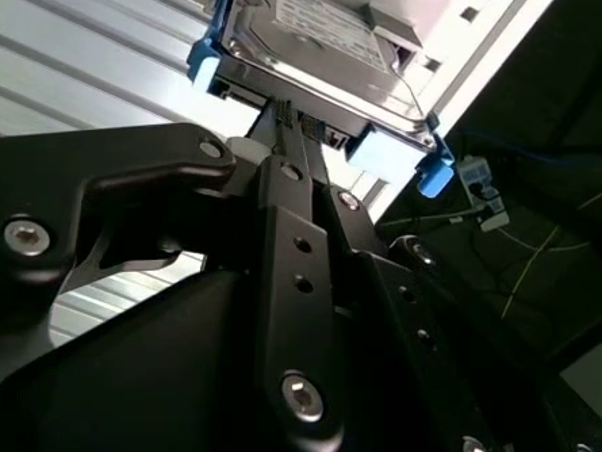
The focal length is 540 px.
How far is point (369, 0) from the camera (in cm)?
33.4
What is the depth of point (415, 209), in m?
1.426
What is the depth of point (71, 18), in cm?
35.9
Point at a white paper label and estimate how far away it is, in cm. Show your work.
Pixel: (310, 16)
Opposite edges: (278, 1), (380, 48)
Span in the image = sqrt((380 - 278)**2 + (48 - 1)**2) = 112 px
Real span ~ 6.1 cm
Depth = focal length * real span / span in the image = 540 * 6.1 / 112 = 29.4 cm
